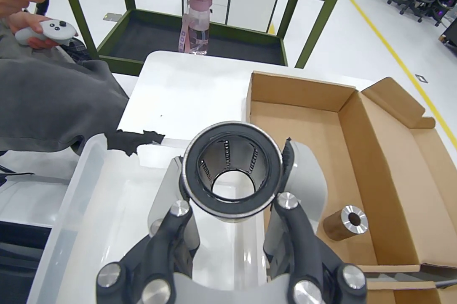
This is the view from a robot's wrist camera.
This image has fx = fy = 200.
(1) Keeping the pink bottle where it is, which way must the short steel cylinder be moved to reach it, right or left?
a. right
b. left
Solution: b
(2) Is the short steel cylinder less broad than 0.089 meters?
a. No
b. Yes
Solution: b
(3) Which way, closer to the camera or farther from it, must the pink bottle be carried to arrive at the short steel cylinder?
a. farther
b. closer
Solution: b
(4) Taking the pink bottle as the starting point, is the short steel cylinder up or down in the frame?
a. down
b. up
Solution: a
